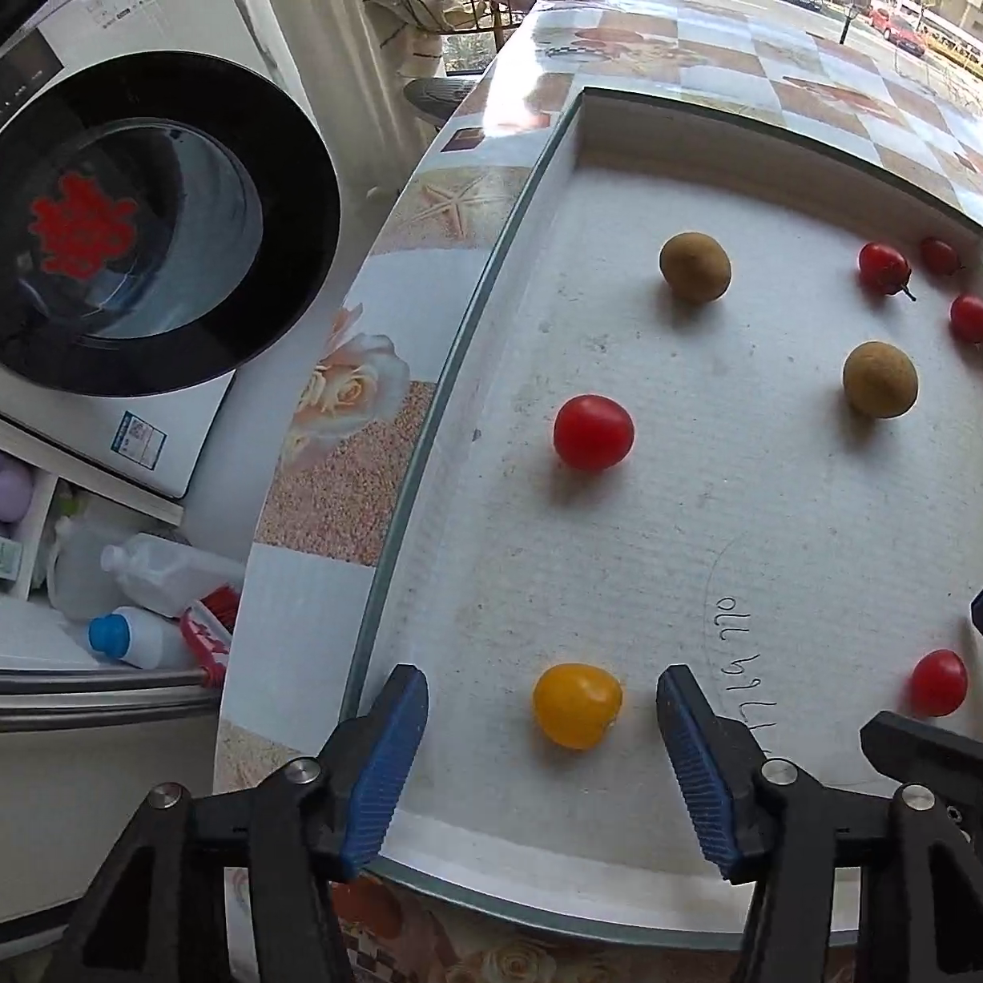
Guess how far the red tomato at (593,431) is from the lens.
5 inches
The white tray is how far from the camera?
7 inches
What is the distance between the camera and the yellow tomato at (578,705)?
4 inches
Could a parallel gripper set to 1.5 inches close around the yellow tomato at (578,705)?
yes
